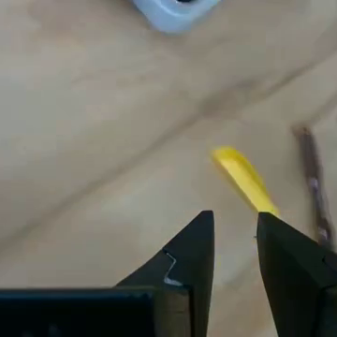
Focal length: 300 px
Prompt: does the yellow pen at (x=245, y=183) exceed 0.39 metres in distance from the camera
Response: No

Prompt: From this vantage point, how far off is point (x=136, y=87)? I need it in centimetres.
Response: Around 20.1 centimetres

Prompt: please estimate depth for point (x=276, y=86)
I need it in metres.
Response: Around 0.245 metres

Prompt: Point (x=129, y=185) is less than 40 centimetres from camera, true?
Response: Yes

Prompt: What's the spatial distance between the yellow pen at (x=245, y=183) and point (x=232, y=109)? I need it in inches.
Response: Around 2.2 inches

